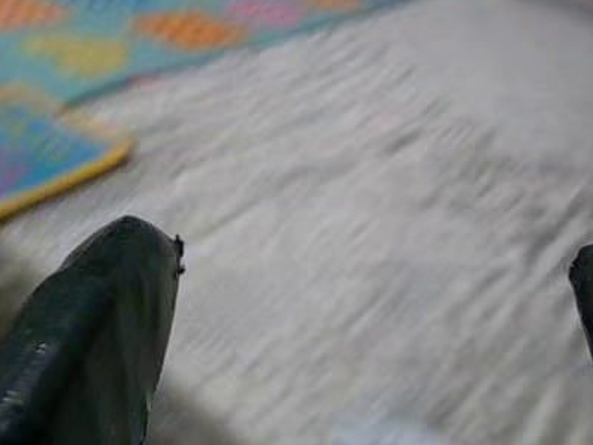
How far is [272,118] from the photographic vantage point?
0.68 m

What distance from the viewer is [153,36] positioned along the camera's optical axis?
2.667 feet

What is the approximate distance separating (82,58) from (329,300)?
45.8 cm

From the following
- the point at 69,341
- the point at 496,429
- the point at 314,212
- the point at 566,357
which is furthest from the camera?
the point at 314,212

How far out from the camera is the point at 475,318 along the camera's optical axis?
0.46 m

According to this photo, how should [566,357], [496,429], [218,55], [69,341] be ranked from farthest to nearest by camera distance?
[218,55] → [566,357] → [496,429] → [69,341]

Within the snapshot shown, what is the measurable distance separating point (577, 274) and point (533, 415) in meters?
0.33

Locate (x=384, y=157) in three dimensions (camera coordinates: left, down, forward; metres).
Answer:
(-0.094, -0.068, 0.644)

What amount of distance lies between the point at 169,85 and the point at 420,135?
0.29 m

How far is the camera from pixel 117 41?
780 mm

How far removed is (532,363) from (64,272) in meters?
0.42

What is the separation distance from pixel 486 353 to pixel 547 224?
214 millimetres

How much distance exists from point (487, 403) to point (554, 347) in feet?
0.30

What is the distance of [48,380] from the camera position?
6.0cm

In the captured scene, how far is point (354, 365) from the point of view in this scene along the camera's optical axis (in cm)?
40.3

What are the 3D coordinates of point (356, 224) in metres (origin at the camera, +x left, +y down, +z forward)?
(-0.053, 0.003, 0.535)

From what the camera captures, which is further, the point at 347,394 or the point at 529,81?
the point at 529,81

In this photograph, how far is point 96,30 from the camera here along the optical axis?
796 millimetres

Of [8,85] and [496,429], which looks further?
[8,85]

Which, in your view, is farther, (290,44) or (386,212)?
(290,44)

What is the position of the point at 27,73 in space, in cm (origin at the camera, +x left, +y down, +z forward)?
(28.6, -15.8, 66.7)

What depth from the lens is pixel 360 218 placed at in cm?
54.5

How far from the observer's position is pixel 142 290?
83 mm
